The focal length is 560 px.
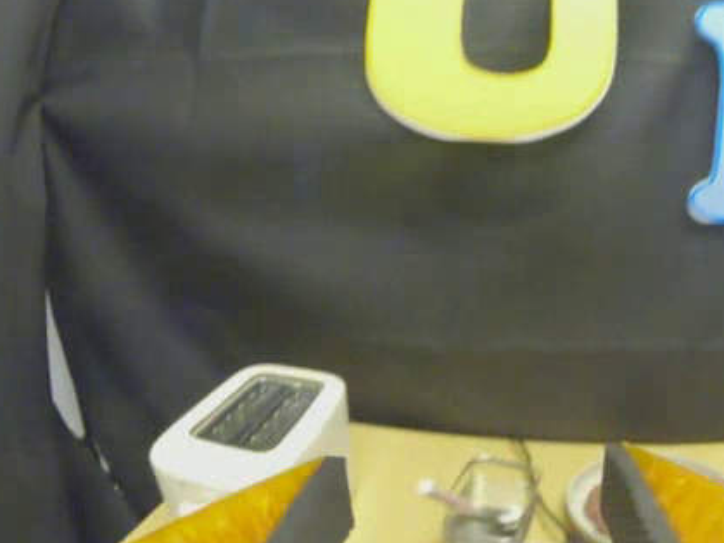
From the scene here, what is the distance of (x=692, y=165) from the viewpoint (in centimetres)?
58.2

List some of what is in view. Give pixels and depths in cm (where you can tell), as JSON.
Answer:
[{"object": "white toaster", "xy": [251, 434], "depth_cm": 50.8}, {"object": "wire basket", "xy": [486, 498]}]

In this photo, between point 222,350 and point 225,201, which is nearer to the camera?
point 225,201

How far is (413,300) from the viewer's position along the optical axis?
73.5cm

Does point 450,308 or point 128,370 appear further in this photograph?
point 128,370

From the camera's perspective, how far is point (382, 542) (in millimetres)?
571

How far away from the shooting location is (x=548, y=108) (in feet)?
2.003

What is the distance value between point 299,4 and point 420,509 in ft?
2.499

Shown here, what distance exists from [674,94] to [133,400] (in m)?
1.000

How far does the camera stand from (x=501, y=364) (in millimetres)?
729

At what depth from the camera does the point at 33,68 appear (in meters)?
0.732

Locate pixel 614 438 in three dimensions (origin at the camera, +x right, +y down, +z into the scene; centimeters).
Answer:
(35.6, 28.7, 71.5)

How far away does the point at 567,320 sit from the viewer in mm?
685

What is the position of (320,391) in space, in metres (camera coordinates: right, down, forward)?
(-0.049, 0.151, 0.600)

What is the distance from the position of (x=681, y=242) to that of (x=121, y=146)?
822 millimetres

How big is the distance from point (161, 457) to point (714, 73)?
780mm

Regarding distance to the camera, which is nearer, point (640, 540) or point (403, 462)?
point (640, 540)

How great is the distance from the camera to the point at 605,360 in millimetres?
684
